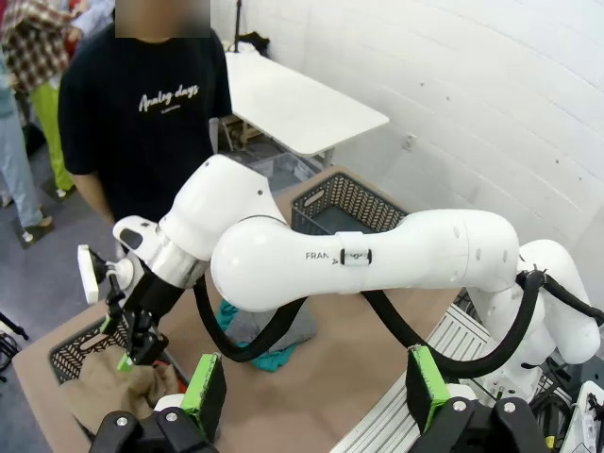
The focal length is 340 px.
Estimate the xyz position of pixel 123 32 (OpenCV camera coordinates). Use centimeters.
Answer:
(-36.1, -39.4, 55.2)

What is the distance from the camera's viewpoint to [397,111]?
1.985m

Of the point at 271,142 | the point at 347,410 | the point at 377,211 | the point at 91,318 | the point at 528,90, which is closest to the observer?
the point at 347,410

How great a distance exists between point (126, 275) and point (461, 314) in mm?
967

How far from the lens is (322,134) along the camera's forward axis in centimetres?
133.5

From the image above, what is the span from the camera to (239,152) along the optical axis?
2.655 meters

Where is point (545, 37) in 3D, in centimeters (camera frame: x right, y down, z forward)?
(115.9, -89.5, 113.7)

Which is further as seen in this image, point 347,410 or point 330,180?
point 330,180

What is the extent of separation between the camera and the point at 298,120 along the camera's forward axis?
54.70 inches

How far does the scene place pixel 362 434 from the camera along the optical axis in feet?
1.993

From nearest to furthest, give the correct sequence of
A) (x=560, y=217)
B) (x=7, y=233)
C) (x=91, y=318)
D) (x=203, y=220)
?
1. (x=203, y=220)
2. (x=91, y=318)
3. (x=560, y=217)
4. (x=7, y=233)

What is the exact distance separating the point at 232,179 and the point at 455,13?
172.1cm

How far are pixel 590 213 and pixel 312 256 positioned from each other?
1.834m

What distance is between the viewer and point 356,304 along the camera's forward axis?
0.806 meters

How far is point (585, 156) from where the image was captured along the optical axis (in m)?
1.251

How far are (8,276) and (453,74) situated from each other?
289.2 centimetres

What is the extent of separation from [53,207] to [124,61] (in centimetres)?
200.9

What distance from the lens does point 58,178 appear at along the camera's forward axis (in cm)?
202.6

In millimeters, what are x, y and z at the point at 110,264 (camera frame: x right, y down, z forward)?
(-238, 48, 384)

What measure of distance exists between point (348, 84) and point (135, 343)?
2.131 metres

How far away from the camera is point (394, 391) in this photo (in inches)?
28.10

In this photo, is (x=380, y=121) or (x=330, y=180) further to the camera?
(x=380, y=121)
